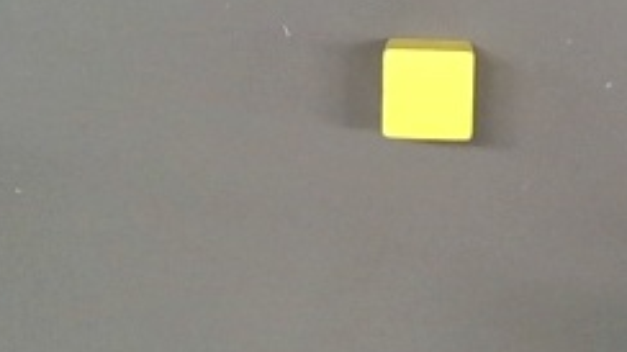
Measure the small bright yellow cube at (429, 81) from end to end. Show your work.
Physical size ≈ 5.3 cm
Endpoints: (429, 42), (429, 140)
Size in the image = 140 - 42 = 98 px
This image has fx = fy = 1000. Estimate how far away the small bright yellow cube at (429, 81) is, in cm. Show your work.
Distance from the camera = focal length * physical size / size in the image = 1000 * 5.3 / 98 = 54.1 cm
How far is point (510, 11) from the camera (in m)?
0.585
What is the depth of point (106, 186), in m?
0.604
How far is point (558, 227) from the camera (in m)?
0.600
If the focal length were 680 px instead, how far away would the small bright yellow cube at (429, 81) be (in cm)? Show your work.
Distance from the camera = focal length * physical size / size in the image = 680 * 5.3 / 98 = 36.8 cm
